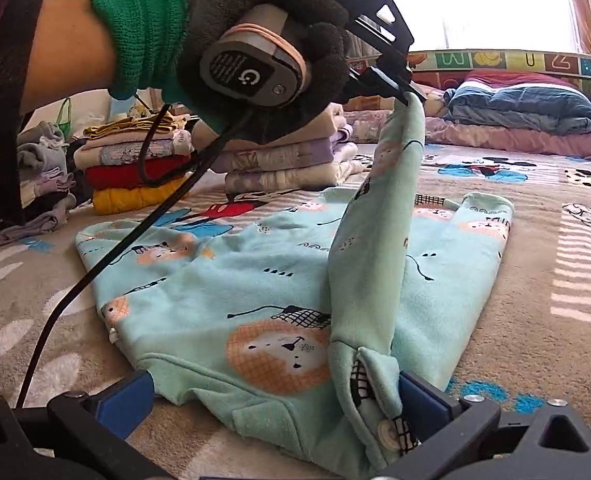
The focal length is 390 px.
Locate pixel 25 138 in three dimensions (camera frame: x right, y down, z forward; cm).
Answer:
(-48.3, -20.1, 56.0)

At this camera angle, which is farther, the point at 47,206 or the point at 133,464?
the point at 47,206

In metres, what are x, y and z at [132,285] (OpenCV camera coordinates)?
(-0.128, 0.034, 0.284)

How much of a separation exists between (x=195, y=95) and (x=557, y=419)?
0.168m

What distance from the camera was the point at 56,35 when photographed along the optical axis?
11.0 cm

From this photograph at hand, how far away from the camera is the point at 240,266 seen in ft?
1.007

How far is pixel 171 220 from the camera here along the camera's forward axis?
0.515 m

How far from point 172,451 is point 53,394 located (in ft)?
0.314

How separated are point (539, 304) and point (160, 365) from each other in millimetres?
230

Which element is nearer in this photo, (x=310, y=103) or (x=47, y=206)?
(x=310, y=103)

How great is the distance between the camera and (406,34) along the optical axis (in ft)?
0.774

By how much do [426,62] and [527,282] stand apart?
5.500 ft

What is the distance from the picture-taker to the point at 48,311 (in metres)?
0.277

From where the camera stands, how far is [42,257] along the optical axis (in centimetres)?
44.1

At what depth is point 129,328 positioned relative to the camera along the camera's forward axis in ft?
0.697

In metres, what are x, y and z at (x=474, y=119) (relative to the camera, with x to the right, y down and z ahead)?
(0.609, -0.423, 1.174)

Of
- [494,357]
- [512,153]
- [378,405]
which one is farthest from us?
[512,153]

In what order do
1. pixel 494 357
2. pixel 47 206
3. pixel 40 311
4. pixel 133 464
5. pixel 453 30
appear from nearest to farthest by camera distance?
pixel 133 464 < pixel 494 357 < pixel 40 311 < pixel 47 206 < pixel 453 30

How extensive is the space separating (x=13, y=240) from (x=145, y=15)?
648mm

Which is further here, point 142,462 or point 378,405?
point 378,405

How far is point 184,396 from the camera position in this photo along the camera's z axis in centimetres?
16.6

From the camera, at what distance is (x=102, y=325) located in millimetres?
248

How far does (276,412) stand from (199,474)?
4.0 cm
